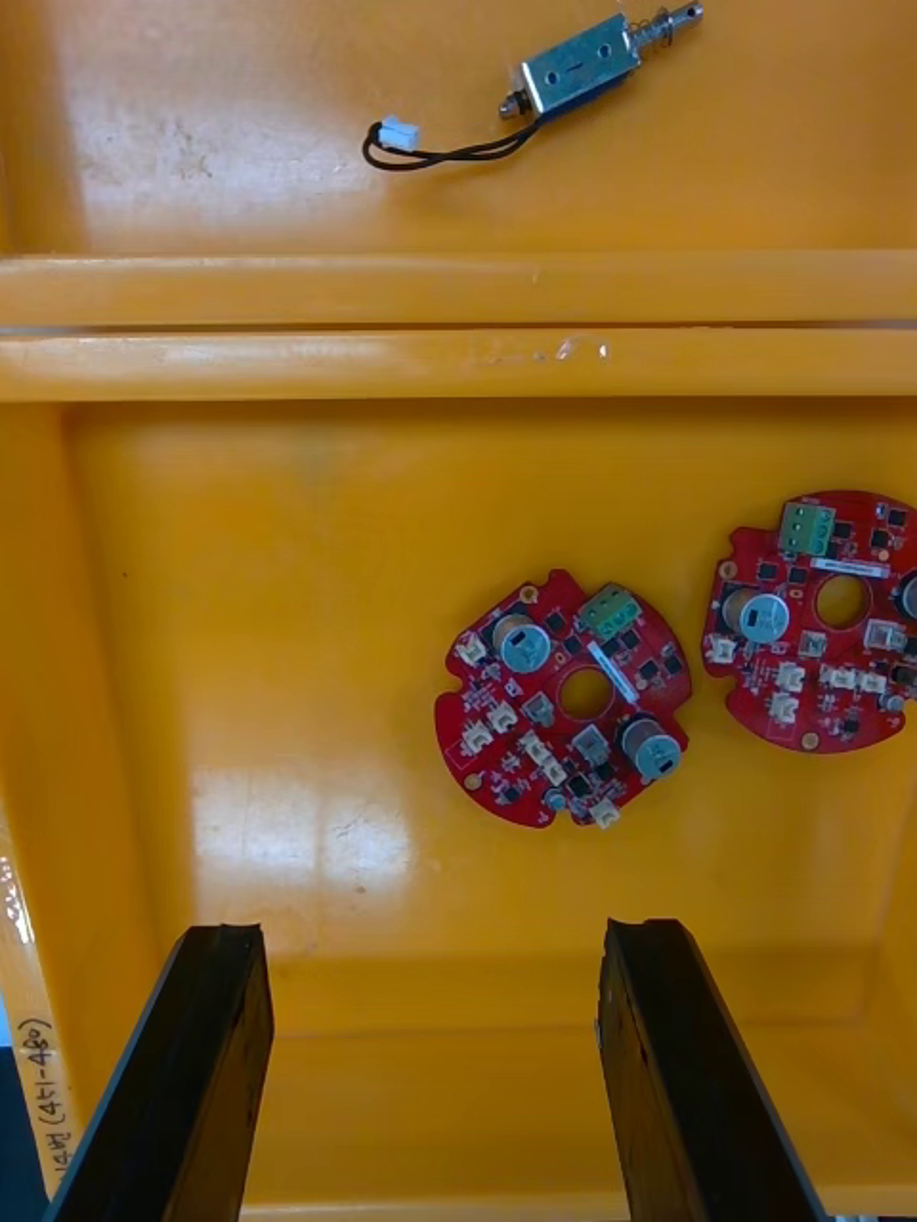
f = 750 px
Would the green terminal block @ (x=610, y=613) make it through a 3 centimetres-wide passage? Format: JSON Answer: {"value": true}
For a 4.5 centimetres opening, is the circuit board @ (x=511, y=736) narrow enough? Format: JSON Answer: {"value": false}
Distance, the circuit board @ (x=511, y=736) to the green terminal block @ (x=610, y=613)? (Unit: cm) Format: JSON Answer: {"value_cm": 5.5}
